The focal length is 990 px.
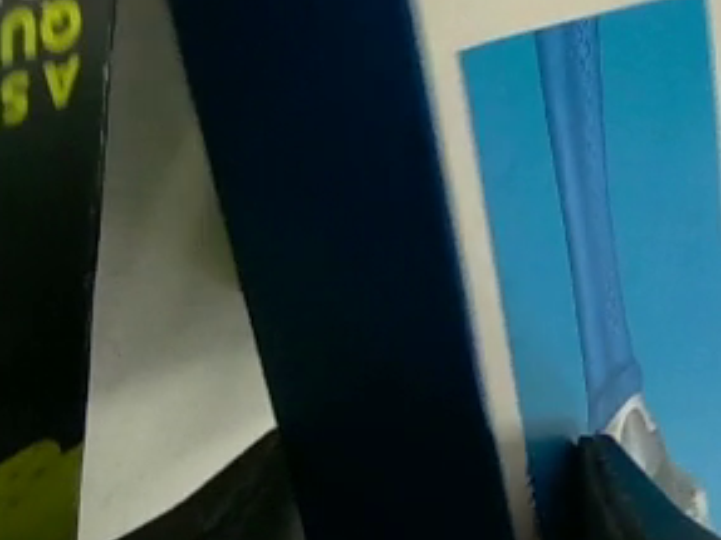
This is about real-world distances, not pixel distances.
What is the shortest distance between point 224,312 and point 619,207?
13.3cm

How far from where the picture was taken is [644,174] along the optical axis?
0.16 metres

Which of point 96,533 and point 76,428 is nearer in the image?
point 76,428

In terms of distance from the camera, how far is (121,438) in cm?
24.3

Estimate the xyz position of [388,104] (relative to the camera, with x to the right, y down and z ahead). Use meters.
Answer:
(0.003, -0.017, 0.101)

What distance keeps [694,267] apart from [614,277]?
0.05 meters

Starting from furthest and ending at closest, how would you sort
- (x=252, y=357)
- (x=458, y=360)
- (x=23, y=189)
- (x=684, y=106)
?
(x=252, y=357) > (x=684, y=106) > (x=458, y=360) > (x=23, y=189)

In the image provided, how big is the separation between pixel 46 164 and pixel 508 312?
2.09 inches

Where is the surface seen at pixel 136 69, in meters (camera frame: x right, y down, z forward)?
(-0.039, -0.035, 0.183)

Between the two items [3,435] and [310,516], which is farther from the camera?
[310,516]

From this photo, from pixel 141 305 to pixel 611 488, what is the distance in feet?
0.44

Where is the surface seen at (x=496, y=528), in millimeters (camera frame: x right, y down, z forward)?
(16, 31, 115)

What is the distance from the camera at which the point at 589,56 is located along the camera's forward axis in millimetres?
139

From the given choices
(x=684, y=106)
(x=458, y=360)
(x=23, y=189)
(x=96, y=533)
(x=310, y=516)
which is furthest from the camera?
(x=96, y=533)

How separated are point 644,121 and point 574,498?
6.6 cm

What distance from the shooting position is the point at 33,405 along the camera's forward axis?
0.10m

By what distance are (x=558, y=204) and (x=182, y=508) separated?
0.06m

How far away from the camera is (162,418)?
256mm

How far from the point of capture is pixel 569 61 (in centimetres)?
13.2

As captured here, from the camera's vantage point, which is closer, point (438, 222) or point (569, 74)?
point (438, 222)

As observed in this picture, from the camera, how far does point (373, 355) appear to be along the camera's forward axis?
0.11m

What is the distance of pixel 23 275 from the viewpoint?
91 millimetres

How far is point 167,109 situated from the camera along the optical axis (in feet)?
0.64
